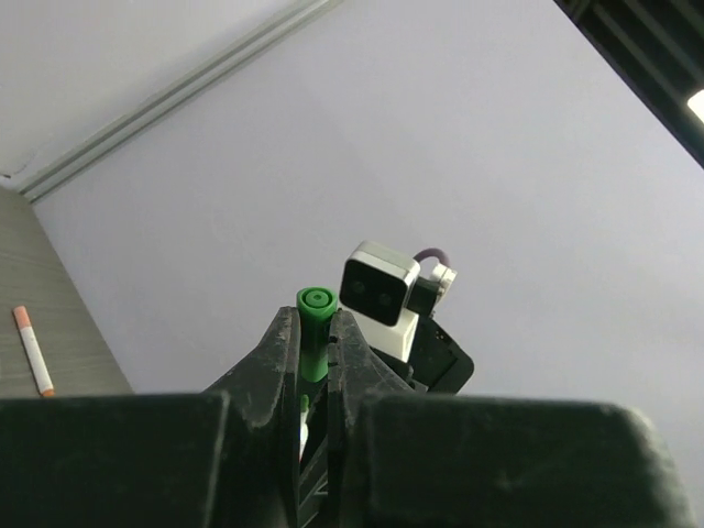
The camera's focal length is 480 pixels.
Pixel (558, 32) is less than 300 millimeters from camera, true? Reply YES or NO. NO
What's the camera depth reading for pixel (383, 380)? 92 millimeters or so.
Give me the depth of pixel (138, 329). Close to 728 millimeters.
